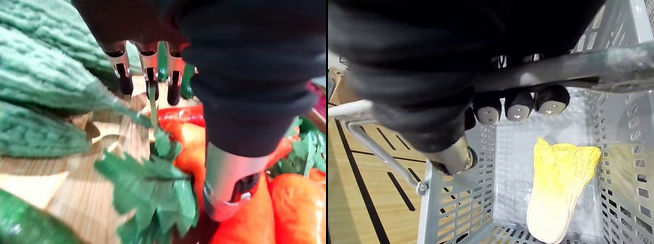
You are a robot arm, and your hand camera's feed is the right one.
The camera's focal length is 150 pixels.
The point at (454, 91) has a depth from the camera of 2.4 inches.
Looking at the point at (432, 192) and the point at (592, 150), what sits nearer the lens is the point at (432, 192).
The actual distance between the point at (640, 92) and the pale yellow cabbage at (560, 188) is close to 6.8 inches.
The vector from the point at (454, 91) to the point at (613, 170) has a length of 9.5 inches.
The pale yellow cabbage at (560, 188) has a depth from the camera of 9.4 inches.
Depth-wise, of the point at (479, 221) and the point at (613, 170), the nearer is the point at (613, 170).
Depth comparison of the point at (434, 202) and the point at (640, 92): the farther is the point at (434, 202).
